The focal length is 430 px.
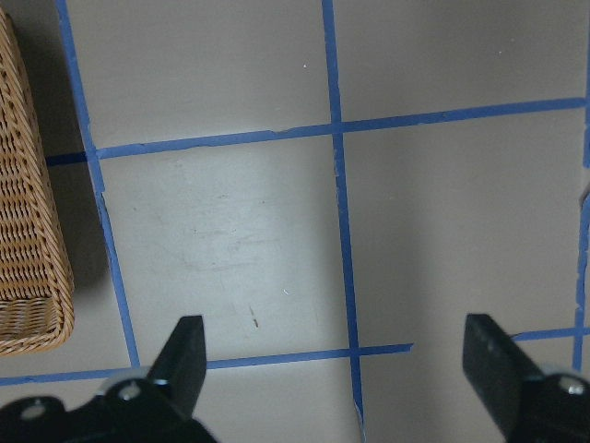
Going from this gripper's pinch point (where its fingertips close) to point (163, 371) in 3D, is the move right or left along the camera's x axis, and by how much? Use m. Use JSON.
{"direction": "left", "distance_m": 0.047}

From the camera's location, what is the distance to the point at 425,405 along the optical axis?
47.9cm

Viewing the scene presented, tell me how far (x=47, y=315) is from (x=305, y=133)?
0.30 meters

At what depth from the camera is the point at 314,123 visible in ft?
1.34

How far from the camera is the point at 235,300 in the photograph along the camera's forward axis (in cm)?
45.2

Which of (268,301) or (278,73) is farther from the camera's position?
(268,301)

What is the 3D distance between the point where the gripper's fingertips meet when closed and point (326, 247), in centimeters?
27.9

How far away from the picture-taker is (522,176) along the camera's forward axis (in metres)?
0.42

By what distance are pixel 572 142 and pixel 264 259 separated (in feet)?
1.05

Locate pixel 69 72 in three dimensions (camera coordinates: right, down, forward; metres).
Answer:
(-0.217, -0.137, 0.401)

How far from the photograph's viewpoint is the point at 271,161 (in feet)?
1.37

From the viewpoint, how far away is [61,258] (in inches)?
14.91

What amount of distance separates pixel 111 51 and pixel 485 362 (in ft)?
1.33

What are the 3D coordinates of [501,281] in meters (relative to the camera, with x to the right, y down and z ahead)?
(0.205, 0.063, 0.443)

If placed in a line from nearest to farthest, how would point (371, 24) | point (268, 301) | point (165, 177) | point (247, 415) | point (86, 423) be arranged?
point (86, 423) → point (371, 24) → point (165, 177) → point (268, 301) → point (247, 415)

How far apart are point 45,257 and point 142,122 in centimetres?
14.8

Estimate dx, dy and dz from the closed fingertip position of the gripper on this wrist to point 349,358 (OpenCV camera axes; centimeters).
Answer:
(4.0, 11.1, 30.7)

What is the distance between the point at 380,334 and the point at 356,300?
47mm

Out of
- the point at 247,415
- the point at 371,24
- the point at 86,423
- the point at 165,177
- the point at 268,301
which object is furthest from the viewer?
the point at 247,415

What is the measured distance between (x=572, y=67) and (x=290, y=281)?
1.099 feet

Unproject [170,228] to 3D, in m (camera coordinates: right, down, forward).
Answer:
(-0.133, 0.008, 0.435)

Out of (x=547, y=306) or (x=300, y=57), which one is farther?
(x=547, y=306)

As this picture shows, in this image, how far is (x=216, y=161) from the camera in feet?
1.37

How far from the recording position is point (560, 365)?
1.522ft

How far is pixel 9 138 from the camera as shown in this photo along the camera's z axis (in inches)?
15.61

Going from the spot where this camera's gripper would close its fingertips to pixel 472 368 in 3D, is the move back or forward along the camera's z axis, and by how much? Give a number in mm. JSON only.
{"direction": "back", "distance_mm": 23}
